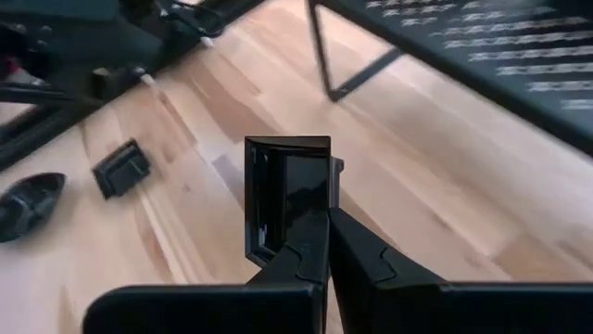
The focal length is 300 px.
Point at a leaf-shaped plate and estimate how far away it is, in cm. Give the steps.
Location: (30, 201)
Edge pixels: (14, 184), (43, 223)
Size in pixels = sqrt((43 - 14)^2 + (223 - 184)^2) = 49 px
True size: about 6.0 cm
Depth = focal length * true size / size in pixels = 300 * 6.0 / 49 = 36.7 cm
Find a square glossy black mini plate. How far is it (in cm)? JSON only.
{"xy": [288, 186], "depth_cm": 13.0}
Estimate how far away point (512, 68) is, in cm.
14.6
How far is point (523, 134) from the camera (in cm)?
26.9
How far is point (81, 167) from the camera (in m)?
0.395
